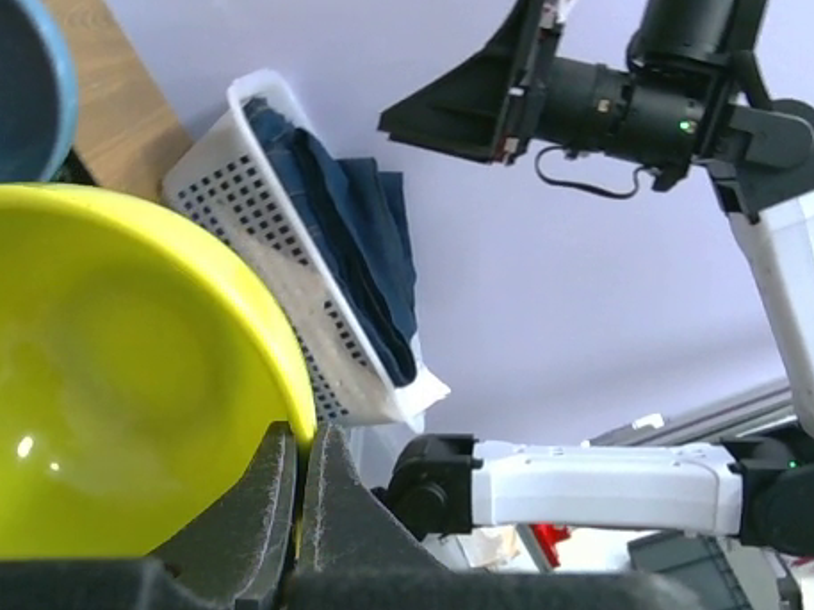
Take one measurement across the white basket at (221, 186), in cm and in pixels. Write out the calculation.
True size: about 29.3 cm
Edges: (217, 123), (373, 423)
Size in pixels = sqrt((373 - 217)^2 + (423 - 123)^2) = 338 px
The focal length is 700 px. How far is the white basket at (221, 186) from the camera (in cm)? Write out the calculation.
Depth = focal length * true size / size in pixels = 700 * 29.3 / 338 = 60.7 cm
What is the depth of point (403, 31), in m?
0.718
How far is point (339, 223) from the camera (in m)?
0.622
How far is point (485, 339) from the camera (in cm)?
85.2
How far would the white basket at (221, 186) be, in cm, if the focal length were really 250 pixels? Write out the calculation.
Depth = focal length * true size / size in pixels = 250 * 29.3 / 338 = 21.7 cm
